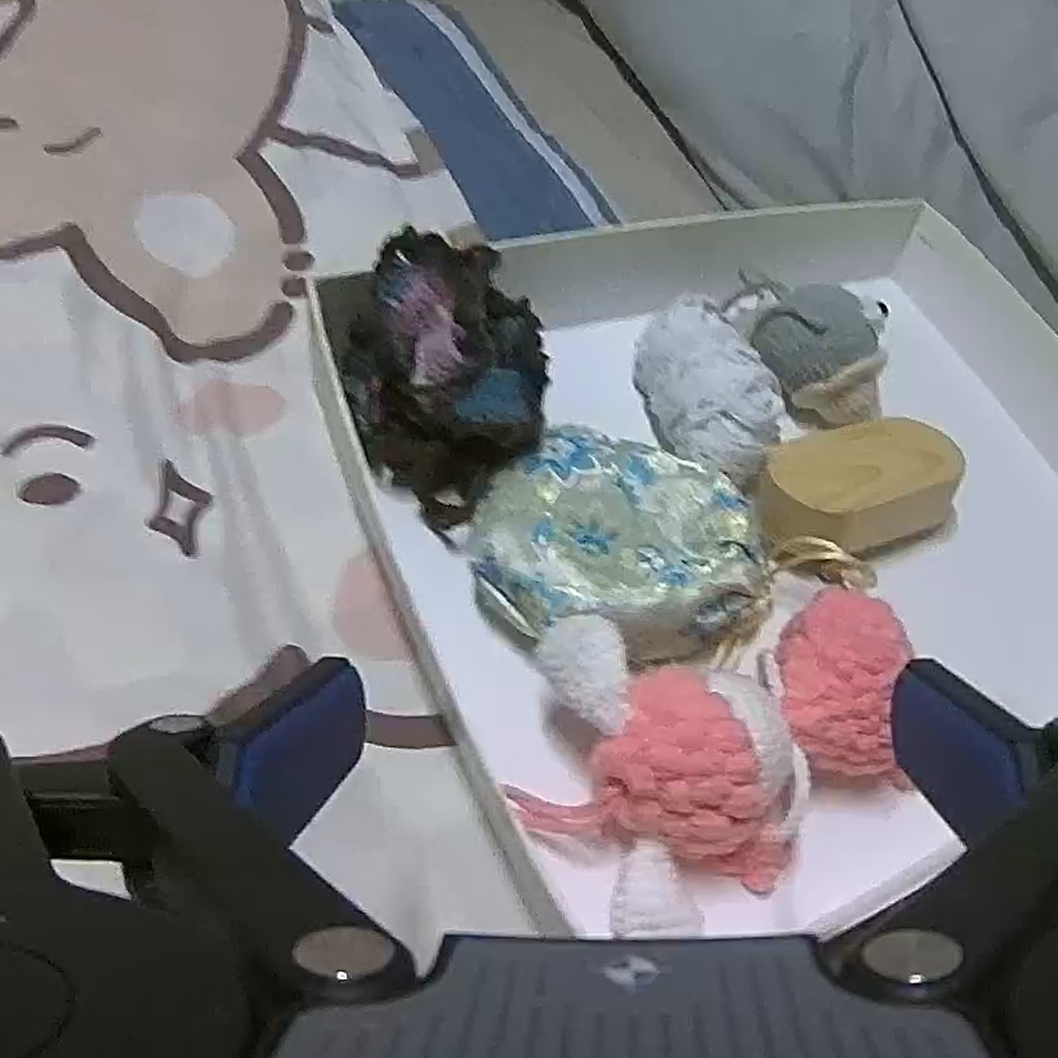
(1) Quick check: the dark yarn scrunchie seen at <447, 373> wider than 5.5 centimetres?
Solution: Yes.
(2) What is the Euclidean distance between the dark yarn scrunchie seen at <447, 373> and the grey crochet toy seen at <820, 338> in centimetres? A rough figure will do. Don't use digits.
Solution: Fifteen centimetres.
